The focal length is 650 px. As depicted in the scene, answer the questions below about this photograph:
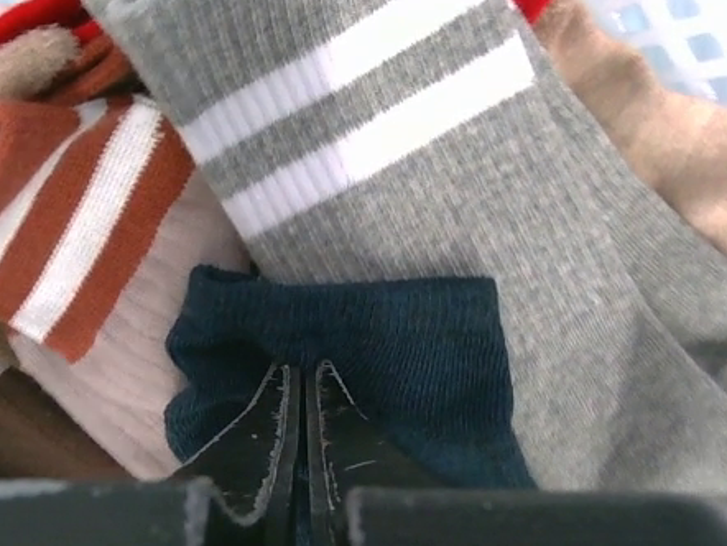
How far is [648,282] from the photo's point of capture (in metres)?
0.153

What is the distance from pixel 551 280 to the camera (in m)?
0.146

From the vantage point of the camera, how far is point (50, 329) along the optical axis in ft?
0.484

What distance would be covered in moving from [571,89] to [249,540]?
14.0 cm

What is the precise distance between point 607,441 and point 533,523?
0.127 m

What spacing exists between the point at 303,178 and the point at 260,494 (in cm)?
7.7

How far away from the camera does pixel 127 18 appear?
0.106 metres

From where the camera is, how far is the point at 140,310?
0.475 ft

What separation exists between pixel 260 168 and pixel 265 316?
3.1 centimetres

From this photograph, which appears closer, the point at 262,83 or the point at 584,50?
the point at 262,83

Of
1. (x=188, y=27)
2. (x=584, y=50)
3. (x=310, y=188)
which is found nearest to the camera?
(x=188, y=27)

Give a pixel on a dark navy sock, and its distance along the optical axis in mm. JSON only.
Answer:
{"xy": [418, 342], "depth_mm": 137}

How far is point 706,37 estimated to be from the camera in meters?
0.137

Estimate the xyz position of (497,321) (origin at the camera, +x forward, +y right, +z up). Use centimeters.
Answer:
(13.8, 2.8, -1.0)

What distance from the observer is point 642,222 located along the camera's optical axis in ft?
0.498

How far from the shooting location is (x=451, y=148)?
0.140 metres

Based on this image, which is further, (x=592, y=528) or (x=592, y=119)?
(x=592, y=119)

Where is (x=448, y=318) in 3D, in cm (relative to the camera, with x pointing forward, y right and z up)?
(13.7, 1.8, -1.0)
